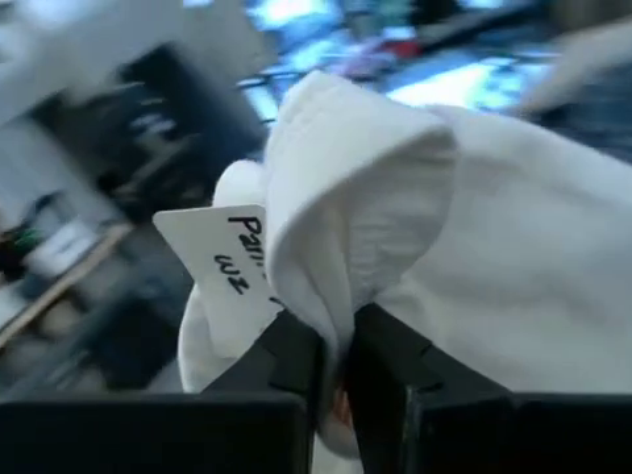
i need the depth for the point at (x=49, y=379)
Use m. 2.57
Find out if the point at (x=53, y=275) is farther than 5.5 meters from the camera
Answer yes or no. No
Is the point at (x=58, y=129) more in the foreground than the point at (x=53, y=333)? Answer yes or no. No
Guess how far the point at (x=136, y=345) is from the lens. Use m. 2.60
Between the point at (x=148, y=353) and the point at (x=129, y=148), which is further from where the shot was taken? point at (x=129, y=148)
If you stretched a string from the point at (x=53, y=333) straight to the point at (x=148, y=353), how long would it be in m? 0.63
